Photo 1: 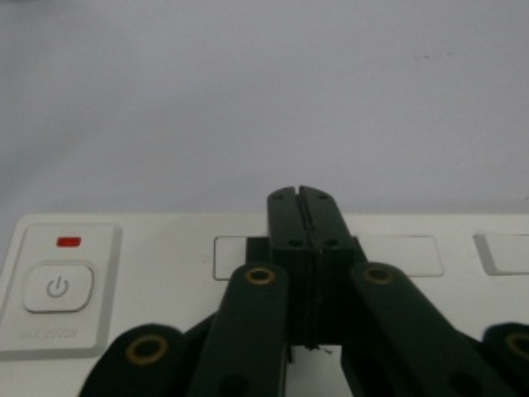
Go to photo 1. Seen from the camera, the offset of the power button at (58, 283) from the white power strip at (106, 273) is 0.012 m left, 0.002 m down and 0.003 m back.
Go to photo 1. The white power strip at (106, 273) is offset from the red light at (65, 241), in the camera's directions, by 0.014 m right, 0.009 m down and 0.003 m back.
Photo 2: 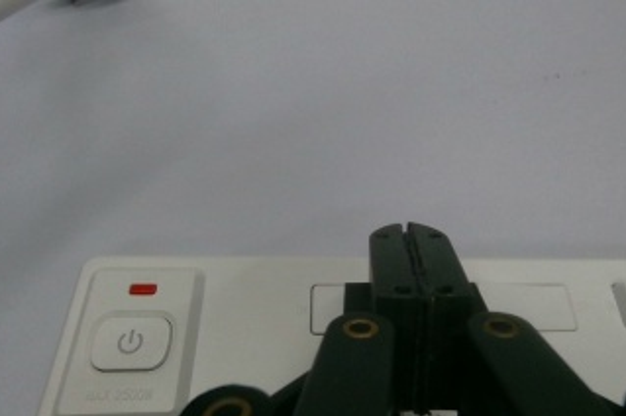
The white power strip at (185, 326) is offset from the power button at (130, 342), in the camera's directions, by 0.012 m right, 0.003 m up and 0.004 m forward.
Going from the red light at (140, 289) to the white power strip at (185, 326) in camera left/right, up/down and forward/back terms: 0.013 m right, 0.009 m down and 0.003 m back.
